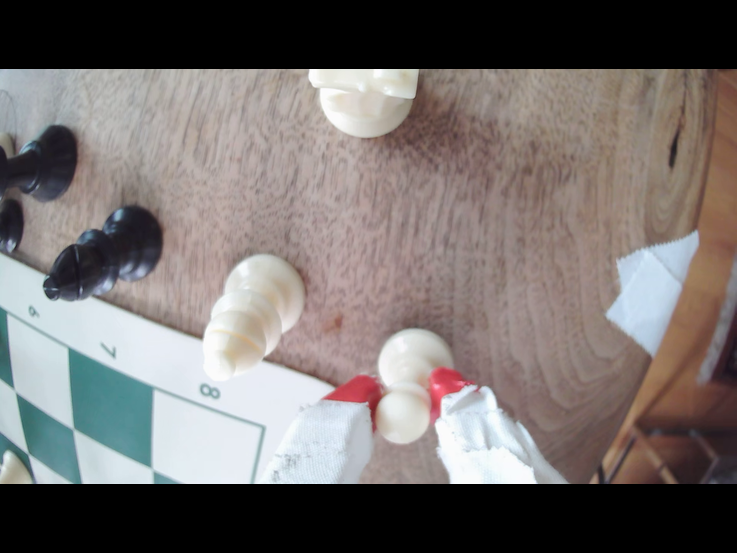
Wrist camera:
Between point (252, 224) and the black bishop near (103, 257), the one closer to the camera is the black bishop near (103, 257).
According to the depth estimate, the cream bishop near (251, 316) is 91 mm from the camera.
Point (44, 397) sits 127 mm from the camera.
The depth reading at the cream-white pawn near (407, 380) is 107 mm.
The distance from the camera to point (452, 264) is 117 mm.
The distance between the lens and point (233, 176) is 110 mm.
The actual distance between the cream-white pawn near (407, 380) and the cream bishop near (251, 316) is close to 39 mm.
